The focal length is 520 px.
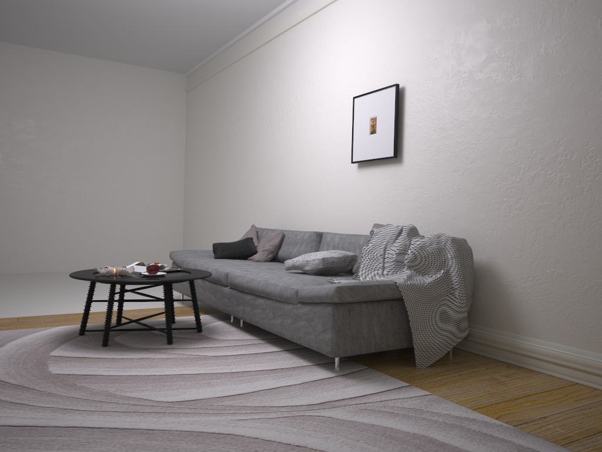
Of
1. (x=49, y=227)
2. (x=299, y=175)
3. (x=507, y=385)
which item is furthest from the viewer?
(x=49, y=227)

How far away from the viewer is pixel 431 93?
12.5 feet

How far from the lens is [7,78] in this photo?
7.27 m

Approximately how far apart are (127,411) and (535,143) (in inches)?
102

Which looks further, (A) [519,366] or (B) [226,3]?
(B) [226,3]

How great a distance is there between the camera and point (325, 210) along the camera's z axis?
4.99m

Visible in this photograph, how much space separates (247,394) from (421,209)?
2.01m

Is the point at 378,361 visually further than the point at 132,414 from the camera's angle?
Yes

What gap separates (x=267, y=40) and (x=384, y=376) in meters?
4.51

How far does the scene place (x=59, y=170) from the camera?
764 centimetres

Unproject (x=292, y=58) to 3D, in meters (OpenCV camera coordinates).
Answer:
(-0.32, -1.80, 5.59)

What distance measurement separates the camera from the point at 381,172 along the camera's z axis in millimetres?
4273

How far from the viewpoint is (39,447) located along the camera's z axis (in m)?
1.84

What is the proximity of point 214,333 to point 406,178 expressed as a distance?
1.84 meters

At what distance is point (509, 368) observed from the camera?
3.08 m

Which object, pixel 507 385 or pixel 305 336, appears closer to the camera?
pixel 507 385

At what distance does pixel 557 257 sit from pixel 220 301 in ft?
8.13

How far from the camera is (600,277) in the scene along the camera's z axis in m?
2.73

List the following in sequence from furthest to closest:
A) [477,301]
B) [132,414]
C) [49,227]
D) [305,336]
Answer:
[49,227], [477,301], [305,336], [132,414]

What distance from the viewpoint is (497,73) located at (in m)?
3.31

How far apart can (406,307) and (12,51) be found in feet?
23.3

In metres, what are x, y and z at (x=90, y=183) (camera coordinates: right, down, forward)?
(-3.49, -0.65, 7.87)

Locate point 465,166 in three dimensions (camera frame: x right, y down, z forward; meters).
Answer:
(0.97, -0.41, 3.52)
